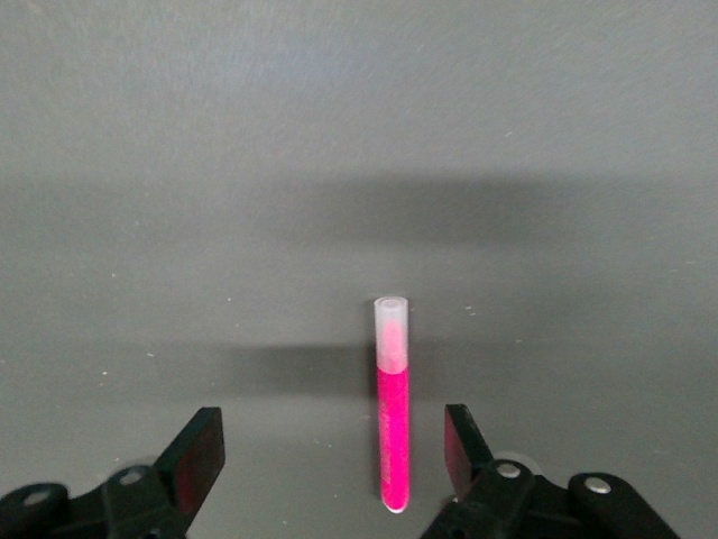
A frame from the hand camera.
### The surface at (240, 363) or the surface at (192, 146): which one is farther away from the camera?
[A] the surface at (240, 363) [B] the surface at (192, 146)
A

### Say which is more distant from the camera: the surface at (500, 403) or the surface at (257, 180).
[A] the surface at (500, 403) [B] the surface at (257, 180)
A

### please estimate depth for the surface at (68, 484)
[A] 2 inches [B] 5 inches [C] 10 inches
C

